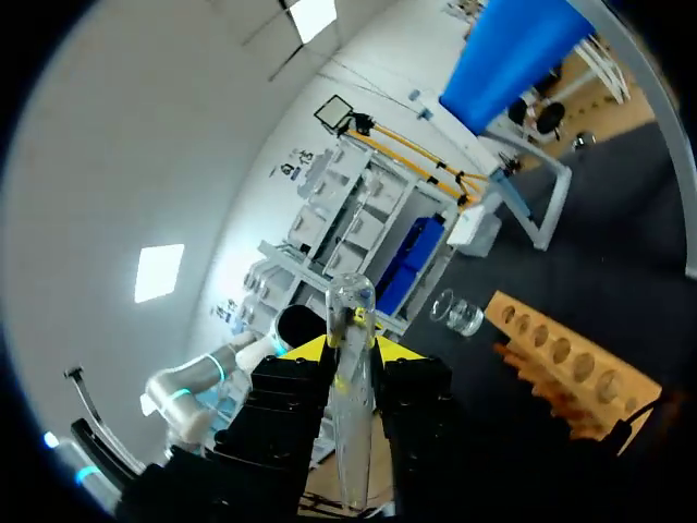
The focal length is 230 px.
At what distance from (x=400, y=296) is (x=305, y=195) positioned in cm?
142.4

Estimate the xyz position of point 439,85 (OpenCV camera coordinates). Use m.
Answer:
(1.039, -2.029, 2.068)

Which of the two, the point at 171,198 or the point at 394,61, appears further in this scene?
the point at 394,61

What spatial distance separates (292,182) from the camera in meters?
2.364

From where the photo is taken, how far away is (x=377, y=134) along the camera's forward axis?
7.111ft

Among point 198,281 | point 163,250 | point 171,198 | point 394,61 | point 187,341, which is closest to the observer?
point 171,198

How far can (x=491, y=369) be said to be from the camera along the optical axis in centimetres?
26.2

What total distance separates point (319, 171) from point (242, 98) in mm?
1139

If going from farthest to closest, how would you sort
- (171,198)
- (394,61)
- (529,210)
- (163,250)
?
(394,61) > (163,250) > (171,198) > (529,210)

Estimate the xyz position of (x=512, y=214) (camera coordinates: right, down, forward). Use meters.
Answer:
(0.360, -0.091, 0.423)

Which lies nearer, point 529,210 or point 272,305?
point 529,210

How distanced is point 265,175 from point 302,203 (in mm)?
580

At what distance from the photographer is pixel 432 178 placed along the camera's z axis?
62.73 inches

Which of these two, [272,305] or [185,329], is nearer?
[272,305]

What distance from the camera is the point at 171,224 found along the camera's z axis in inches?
65.34

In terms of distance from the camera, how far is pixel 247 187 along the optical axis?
2421 millimetres

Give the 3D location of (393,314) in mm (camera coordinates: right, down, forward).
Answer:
(336, 496, 1839)

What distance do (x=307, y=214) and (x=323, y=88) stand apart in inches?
67.07

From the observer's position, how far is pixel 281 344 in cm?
44.7

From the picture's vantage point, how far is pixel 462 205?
1.595 m

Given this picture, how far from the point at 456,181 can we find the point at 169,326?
3712mm

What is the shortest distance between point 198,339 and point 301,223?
2.601 meters

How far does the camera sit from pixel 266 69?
152.5cm
